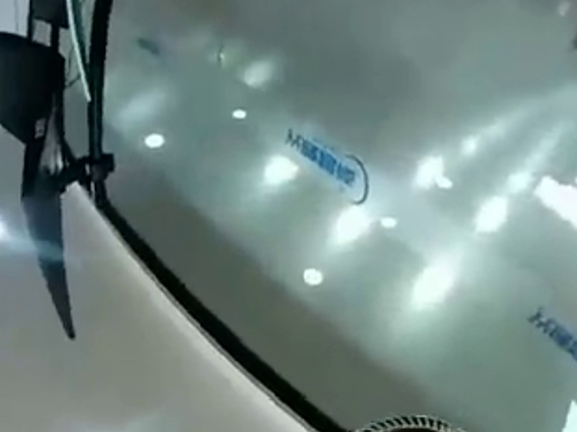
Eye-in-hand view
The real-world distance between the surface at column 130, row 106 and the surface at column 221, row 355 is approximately 1.1 metres.
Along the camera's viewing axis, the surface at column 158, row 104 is 1.3 metres out.
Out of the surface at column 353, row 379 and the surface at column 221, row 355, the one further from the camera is the surface at column 221, row 355.
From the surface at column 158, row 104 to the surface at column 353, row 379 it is 1.1 metres.
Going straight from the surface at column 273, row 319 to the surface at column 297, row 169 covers 0.6 metres.
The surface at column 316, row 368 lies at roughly 1.2 metres from the camera.
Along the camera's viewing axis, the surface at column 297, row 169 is 0.9 metres out.
